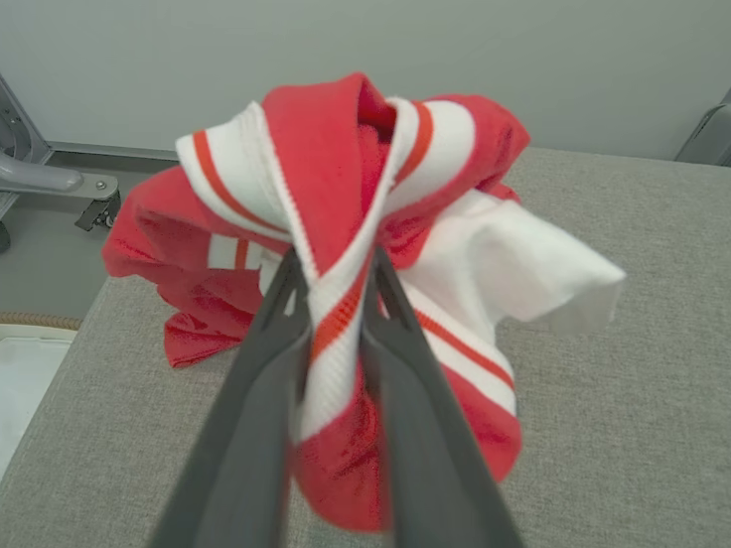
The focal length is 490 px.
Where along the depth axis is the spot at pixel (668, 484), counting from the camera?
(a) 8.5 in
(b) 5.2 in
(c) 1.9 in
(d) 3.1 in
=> (a)
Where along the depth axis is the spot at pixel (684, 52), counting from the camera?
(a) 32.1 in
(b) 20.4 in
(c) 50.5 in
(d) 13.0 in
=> (b)
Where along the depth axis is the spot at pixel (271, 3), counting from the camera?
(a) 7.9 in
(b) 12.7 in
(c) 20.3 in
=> (c)
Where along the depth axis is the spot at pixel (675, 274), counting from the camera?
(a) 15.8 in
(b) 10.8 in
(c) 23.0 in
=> (b)
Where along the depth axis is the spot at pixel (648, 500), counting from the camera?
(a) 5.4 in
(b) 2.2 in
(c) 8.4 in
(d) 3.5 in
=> (c)
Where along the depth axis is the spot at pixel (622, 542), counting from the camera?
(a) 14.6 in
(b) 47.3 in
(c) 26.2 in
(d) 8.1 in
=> (d)
